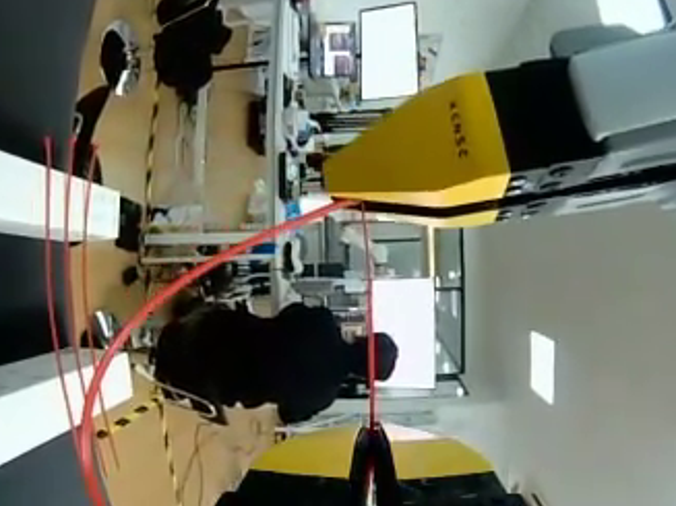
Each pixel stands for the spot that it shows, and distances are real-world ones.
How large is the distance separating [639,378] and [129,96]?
3099 mm

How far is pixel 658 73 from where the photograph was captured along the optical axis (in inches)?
2.62

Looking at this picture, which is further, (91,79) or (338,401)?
(338,401)

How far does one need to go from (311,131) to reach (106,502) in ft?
6.28

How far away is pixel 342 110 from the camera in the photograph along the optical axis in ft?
16.45

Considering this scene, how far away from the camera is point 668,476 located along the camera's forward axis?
151.3cm

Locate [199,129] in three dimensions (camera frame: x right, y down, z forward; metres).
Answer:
(-0.832, -0.727, 2.428)

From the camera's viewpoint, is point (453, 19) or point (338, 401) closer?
point (453, 19)

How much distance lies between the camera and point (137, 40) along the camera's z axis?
189.0 cm

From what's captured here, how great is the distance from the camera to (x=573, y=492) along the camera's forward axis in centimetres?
261.1

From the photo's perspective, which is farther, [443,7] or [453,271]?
[453,271]

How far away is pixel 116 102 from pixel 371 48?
147.6cm

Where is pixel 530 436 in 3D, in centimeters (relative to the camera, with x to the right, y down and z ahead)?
(184.3, 182.3, 369.5)

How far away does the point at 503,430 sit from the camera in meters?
4.54

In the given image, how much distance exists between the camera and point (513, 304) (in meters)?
4.38

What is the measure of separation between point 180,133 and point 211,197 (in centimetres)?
71.0

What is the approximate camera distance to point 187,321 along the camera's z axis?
5.436 ft

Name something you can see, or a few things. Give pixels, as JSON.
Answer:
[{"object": "strap", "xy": [100, 383]}]
